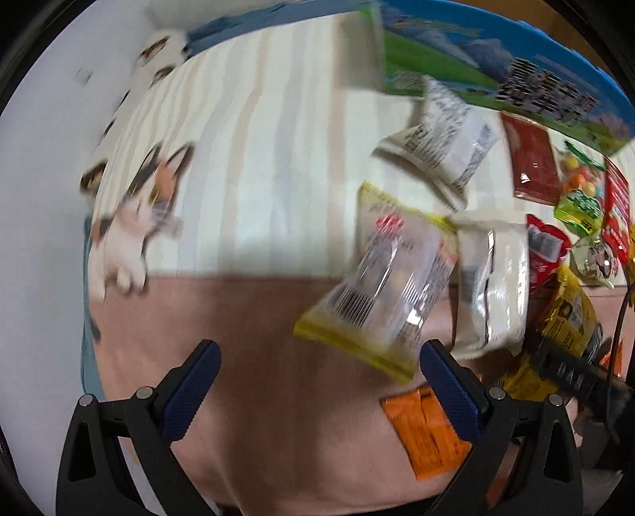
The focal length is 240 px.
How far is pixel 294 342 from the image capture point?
16.2cm

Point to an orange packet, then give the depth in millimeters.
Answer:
(433,433), 138 millimeters

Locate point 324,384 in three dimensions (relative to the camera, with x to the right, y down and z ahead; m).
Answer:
(0.005, 0.079, 0.158)

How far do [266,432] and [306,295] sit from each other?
4.57 inches

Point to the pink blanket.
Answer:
(238, 318)

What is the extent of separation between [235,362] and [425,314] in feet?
0.445

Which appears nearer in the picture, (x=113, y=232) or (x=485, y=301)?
(x=485, y=301)

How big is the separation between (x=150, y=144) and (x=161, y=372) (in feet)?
0.743

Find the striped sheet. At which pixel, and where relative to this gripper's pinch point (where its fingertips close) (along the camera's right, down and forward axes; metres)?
[270, 159], offset (-0.034, -0.116, 0.034)

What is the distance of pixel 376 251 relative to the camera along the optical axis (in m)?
0.143

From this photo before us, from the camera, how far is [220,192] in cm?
16.8

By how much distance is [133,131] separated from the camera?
0.635ft

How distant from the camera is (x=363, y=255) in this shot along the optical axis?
5.70 inches

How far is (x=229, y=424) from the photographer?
167mm

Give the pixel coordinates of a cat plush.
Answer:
[135, 222]

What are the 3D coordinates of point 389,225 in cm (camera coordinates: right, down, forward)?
(4.4, -2.8, 14.4)

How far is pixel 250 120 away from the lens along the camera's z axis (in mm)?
172

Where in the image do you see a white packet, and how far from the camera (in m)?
[492,286], 0.128 m

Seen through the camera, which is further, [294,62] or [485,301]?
[294,62]

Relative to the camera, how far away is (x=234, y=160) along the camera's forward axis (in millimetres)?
169

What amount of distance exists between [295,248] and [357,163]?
0.071 m
